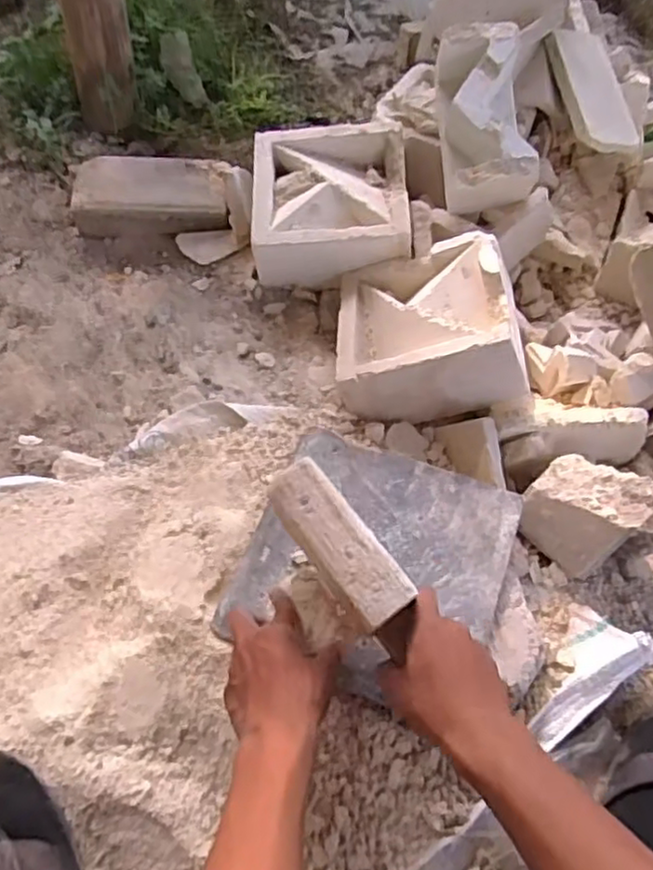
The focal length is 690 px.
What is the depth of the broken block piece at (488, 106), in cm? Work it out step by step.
Opposite edges: (475, 22), (495, 207)
Physical size: about 24.2 cm
Size in the image = sqrt((495 - 475)^2 + (207 - 22)^2) = 186 px
Depth = focal length * physical size / size in the image = 690 * 24.2 / 186 = 89.8 cm
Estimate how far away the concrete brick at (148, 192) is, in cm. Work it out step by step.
Opposite edges: (70, 198), (224, 190)
Physical size: about 21.8 cm
Size in the image = sqrt((224 - 70)^2 + (198 - 190)^2) = 154 px
Depth = focal length * physical size / size in the image = 690 * 21.8 / 154 = 97.7 cm
